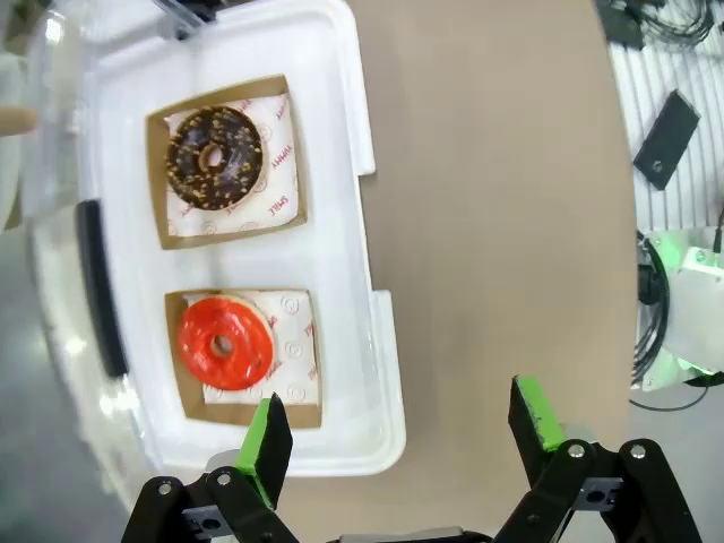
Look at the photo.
Question: What distance separates the spot at pixel 303,79 from the camera? I need it in metres.
Answer: approx. 0.338 m

Question: Say the depth of the spot at pixel 174,195. I need it in metres.
Answer: approx. 0.356 m

Question: Check whether the distance from the camera to the spot at pixel 261,330 is below 0.7 m.
Answer: yes

Question: Is the spot at pixel 178,336 further back in the scene than the spot at pixel 316,516?
Answer: no

Question: Report the depth value at the spot at pixel 300,304. I need it in metres.
Answer: approx. 0.361 m

Question: I'd like to know the distance between the spot at pixel 303,79 and the spot at pixel 261,330. I need it in metres.
Answer: approx. 0.228 m

Question: How far away from the viewer does the spot at pixel 120,178 sit? I need it in metres.
Answer: approx. 0.365 m

